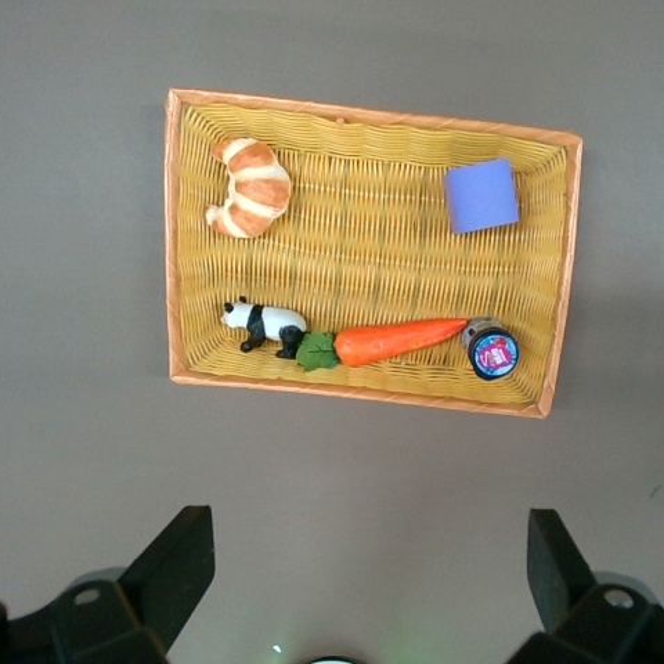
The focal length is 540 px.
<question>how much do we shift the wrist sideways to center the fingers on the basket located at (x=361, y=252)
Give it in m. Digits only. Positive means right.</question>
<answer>-0.036</answer>
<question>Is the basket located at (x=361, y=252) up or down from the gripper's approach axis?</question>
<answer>up</answer>
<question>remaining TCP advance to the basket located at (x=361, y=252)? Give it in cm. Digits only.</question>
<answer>42.9</answer>
